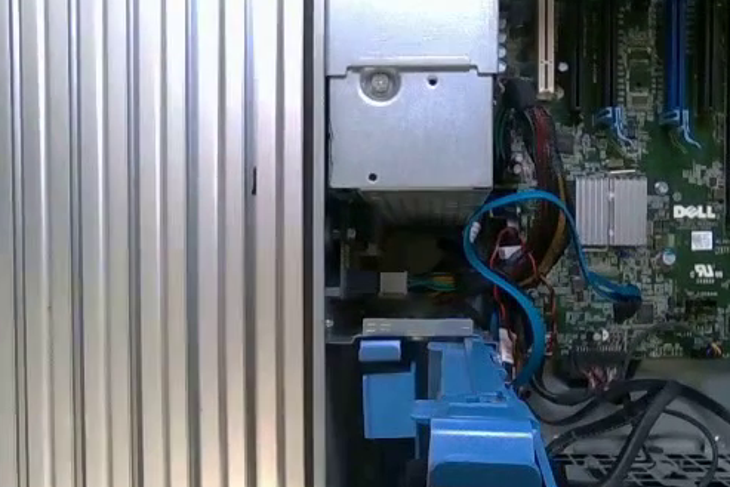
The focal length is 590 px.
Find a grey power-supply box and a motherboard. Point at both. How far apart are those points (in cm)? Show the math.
Grey power-supply box: at (406, 91), depth ≈ 22.3 cm
Motherboard: at (718, 162), depth ≈ 36.4 cm
Gap in the image plane ≈ 19.2 cm
Depth gap = 36.4 - 22.3 = 14.1 cm
Straight-line distance = sqrt(gap in the image plane^2 + depth gap^2) = sqrt(19.2^2 + 14.1^2) = 23.8 cm
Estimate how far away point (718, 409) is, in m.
0.375
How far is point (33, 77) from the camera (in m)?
0.380
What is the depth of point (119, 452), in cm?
38.3
